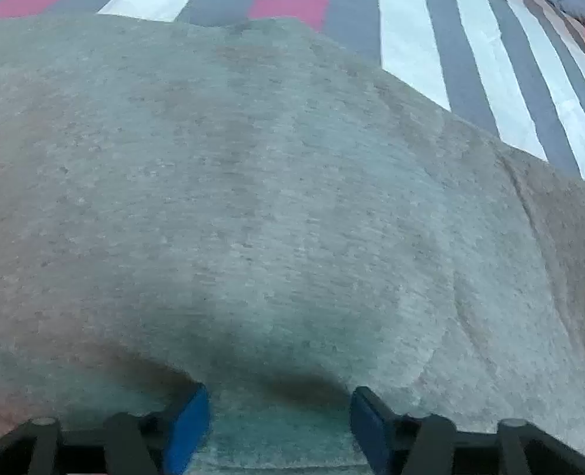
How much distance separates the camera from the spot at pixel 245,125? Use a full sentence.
The spot at pixel 245,125 has a depth from the camera of 8.4 inches.

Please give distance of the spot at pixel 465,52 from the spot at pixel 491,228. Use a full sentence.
Measured point to point, the spot at pixel 465,52 and the spot at pixel 491,228 are 8.6 inches apart.

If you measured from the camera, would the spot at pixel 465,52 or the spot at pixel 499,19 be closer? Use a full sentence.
Between the spot at pixel 465,52 and the spot at pixel 499,19, the one closer to the camera is the spot at pixel 465,52.

